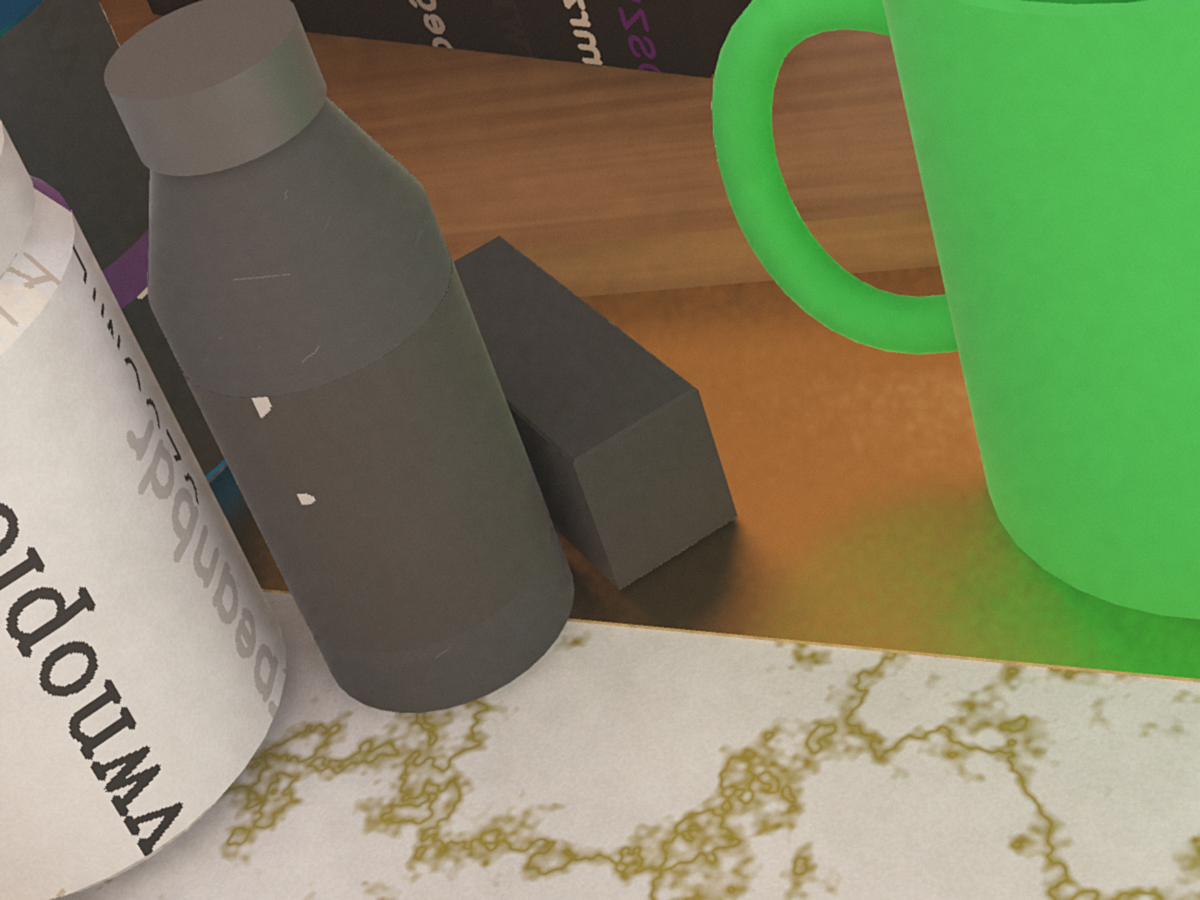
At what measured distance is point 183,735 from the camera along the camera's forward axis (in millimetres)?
358

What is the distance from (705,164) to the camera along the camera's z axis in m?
0.463

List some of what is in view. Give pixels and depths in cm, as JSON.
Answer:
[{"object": "block", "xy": [597, 419], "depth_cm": 37.6}]

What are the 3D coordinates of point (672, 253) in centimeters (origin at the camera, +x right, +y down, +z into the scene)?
(1.5, -4.0, 44.9)

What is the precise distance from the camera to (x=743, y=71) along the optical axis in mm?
351

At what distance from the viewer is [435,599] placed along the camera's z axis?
0.362 metres

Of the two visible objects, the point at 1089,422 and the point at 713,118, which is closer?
the point at 1089,422

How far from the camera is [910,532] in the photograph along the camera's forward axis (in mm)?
379

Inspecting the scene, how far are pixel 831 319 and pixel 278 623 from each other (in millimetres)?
113

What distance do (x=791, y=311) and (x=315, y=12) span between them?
0.597 feet

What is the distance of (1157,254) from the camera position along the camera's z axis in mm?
302

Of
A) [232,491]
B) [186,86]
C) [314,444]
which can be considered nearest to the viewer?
[186,86]

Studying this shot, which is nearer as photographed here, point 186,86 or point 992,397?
point 186,86

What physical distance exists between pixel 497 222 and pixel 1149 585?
0.178 metres

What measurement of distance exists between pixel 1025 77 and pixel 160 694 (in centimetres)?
16.6

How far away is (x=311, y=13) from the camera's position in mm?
558

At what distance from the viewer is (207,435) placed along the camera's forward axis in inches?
17.25

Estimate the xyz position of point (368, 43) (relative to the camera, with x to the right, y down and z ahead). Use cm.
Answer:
(-5.8, -10.2, 55.1)
